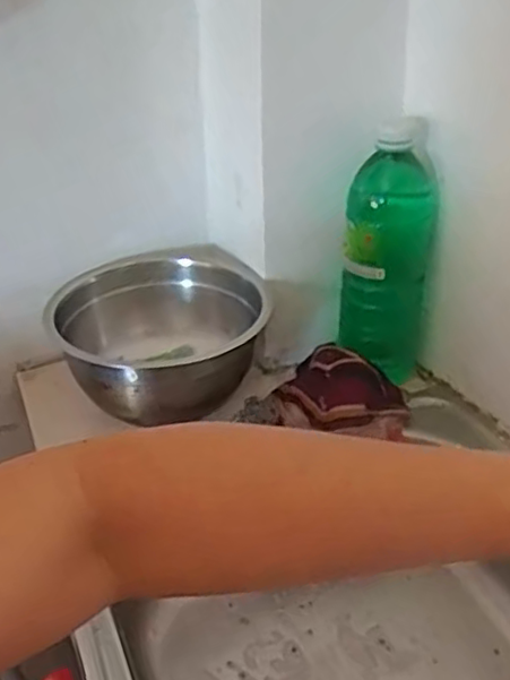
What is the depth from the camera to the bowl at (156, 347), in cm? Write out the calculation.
Edge pixels: (42, 317), (270, 316)
True size across the view ≈ 22.9 cm
Size in the image = √((270 − 42)² + (317 − 316)²) = 228 px
Focal length ≈ 710 px
Distance = focal length × true size ÷ size in the image = 710 × 22.9 ÷ 228 = 71.3 cm
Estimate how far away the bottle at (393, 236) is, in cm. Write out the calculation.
Edge pixels: (405, 117), (388, 380)
True size across the view ≈ 25.3 cm
Size in the image = √((405 − 388)² + (380 − 117)²) = 264 px
Distance = focal length × true size ÷ size in the image = 710 × 25.3 ÷ 264 = 68.0 cm
